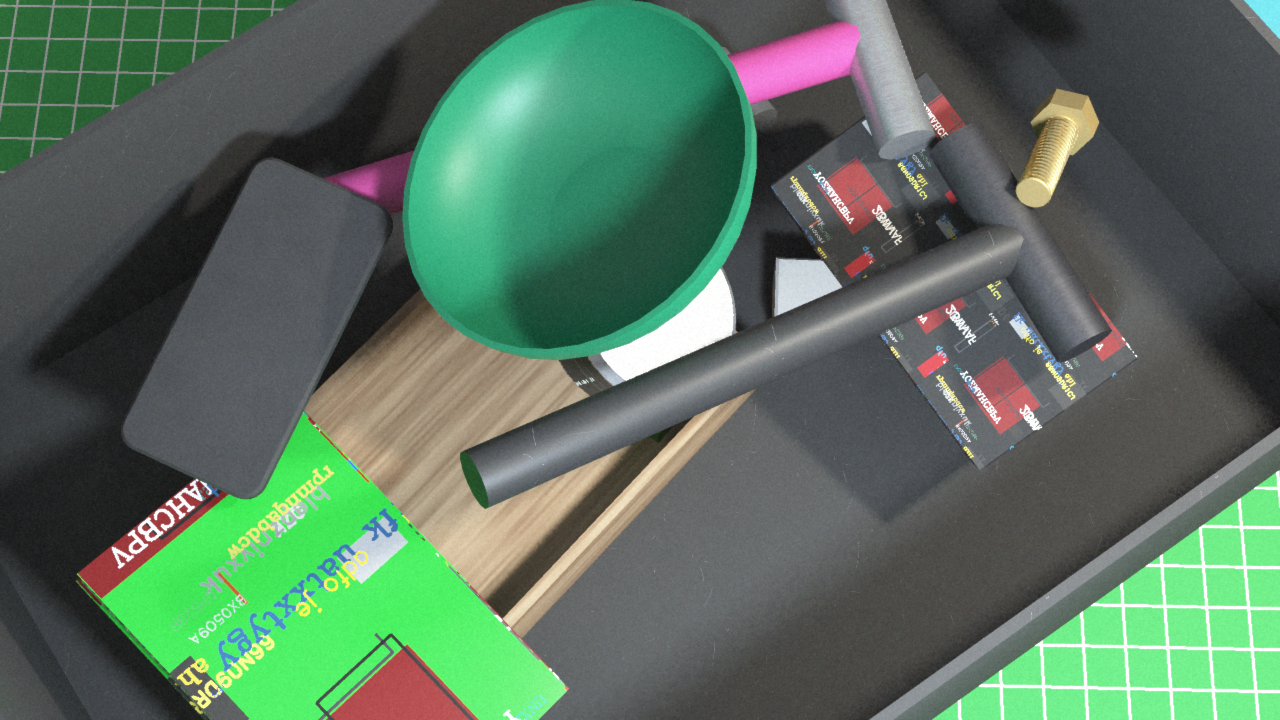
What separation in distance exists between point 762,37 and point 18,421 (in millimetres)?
434

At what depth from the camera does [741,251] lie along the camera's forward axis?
962 millimetres

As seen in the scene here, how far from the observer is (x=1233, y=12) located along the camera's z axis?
0.820 m

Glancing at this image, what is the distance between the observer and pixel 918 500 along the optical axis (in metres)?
0.916

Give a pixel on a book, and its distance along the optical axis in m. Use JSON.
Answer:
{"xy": [312, 605], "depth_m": 0.830}

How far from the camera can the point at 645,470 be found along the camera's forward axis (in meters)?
0.884

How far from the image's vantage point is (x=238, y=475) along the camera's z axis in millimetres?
823

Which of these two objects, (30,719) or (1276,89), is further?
(1276,89)

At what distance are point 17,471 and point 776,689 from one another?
38.9 cm

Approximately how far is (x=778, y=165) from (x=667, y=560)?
8.63 inches

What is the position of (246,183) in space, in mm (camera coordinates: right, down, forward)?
(-178, -80, 847)

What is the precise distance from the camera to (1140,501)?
0.914m

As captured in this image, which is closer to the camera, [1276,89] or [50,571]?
[1276,89]

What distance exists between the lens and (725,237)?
2.451 ft

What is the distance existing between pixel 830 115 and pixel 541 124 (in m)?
0.202

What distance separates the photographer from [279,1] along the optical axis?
1.019 metres

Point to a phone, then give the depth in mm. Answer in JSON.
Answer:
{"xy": [257, 328], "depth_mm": 835}

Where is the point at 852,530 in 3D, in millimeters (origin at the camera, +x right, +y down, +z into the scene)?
(103, 83, 911)

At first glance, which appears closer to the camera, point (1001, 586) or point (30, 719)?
point (30, 719)
